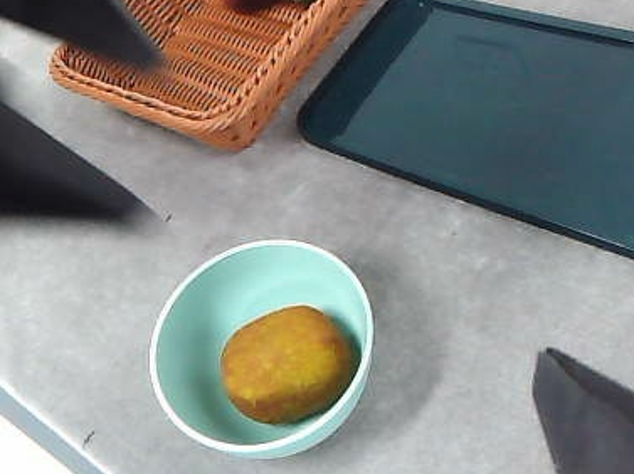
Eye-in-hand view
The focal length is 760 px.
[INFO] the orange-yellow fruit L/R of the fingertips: right
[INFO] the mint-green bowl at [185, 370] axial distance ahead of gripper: 9.7 inches
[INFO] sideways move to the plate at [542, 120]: right: 7.2 inches
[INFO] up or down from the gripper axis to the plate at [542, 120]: down
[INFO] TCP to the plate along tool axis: 14.3 inches
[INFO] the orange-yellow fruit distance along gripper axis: 8.9 inches
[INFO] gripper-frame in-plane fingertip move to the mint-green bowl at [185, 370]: left: 1.5 inches / down: 6.7 inches
